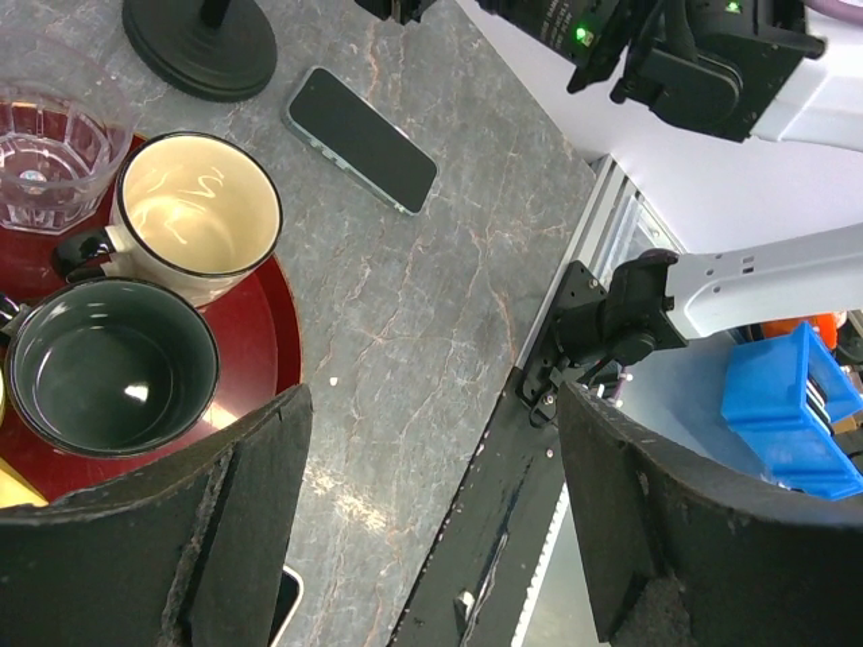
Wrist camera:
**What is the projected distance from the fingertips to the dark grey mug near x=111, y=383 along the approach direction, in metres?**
0.095

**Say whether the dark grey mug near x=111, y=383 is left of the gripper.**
yes

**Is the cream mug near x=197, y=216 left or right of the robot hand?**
left

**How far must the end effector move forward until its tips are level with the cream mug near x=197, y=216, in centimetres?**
20.9

